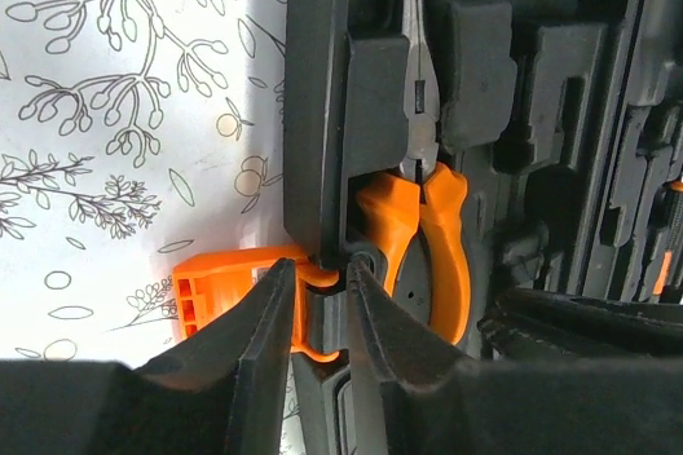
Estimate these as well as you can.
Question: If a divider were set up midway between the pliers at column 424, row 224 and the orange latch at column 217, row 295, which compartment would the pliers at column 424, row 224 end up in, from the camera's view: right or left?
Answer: Right.

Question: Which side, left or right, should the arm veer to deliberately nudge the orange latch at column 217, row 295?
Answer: Left.

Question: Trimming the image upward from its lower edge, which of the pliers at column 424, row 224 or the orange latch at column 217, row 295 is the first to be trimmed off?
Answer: The orange latch.

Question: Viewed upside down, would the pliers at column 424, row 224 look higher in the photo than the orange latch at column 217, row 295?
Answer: No.

